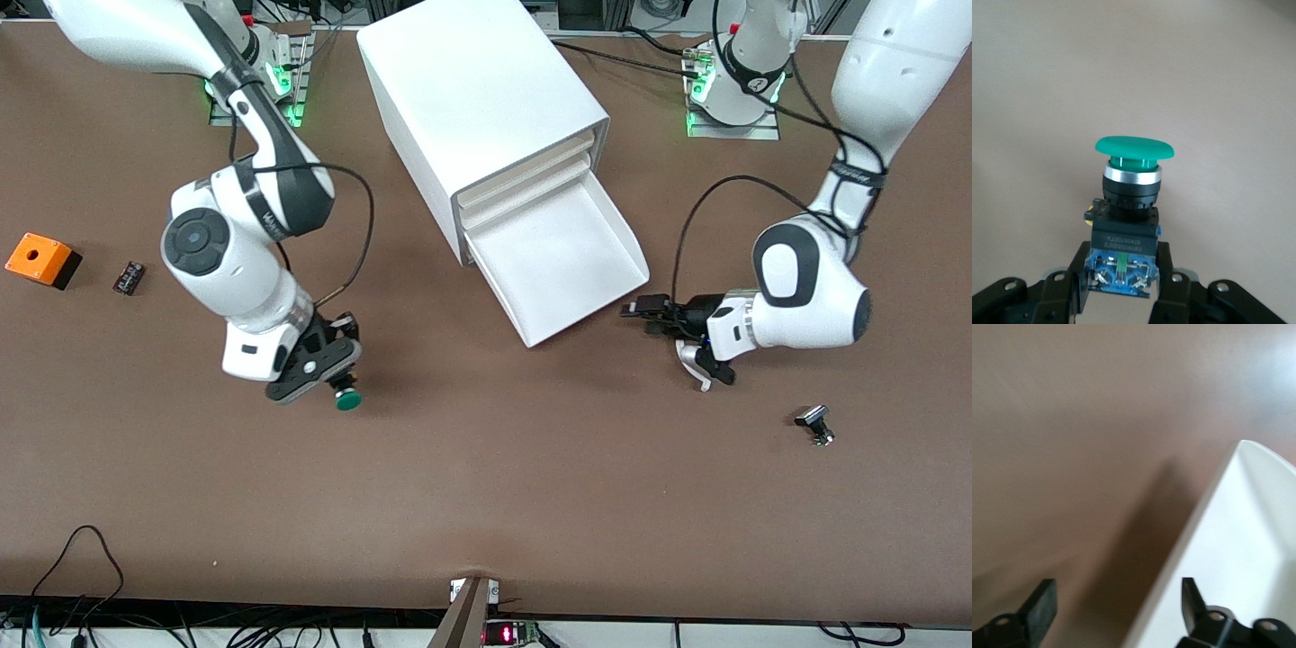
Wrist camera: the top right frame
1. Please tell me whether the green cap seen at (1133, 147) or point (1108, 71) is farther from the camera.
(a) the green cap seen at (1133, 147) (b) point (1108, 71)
b
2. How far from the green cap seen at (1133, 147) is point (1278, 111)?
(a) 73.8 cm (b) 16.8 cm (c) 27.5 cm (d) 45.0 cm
c
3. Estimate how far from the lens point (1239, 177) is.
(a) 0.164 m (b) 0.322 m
b
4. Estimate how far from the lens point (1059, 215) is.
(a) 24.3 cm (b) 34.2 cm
b
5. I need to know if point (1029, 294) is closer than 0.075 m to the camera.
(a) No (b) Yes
a
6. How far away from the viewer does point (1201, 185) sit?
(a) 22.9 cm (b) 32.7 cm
b
